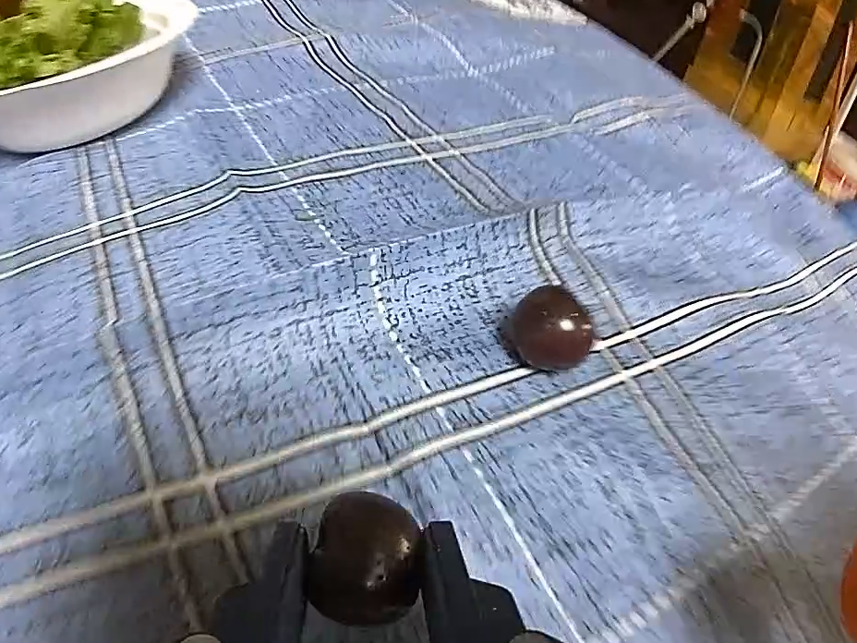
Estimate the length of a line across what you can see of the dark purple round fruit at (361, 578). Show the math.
Real span ≈ 2.9 cm
Opposite edges: (346, 626), (389, 497)
Span in pixels = √((389 − 346)² + (626 − 497)²) = 136 px
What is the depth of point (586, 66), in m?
0.338
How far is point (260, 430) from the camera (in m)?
0.161
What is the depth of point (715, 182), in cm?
26.1
